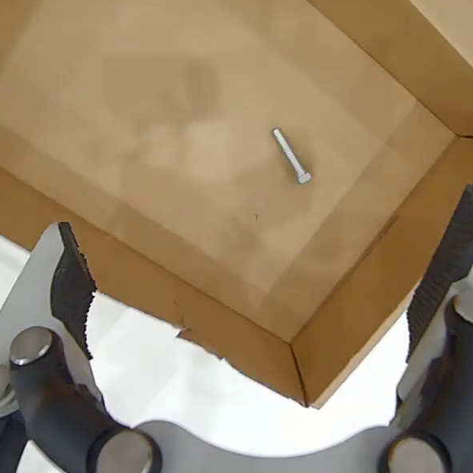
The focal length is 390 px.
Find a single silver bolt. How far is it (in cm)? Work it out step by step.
Location: (290, 154)
Edge pixels: (277, 127), (306, 182)
Size in pixels = √((306 − 277)² + (182 − 127)²) = 62 px
Physical size ≈ 4.1 cm
Depth = focal length × physical size / size in pixels = 390 × 4.1 / 62 = 25.8 cm
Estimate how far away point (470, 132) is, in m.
0.259
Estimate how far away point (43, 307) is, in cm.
8.9
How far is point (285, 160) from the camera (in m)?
0.265
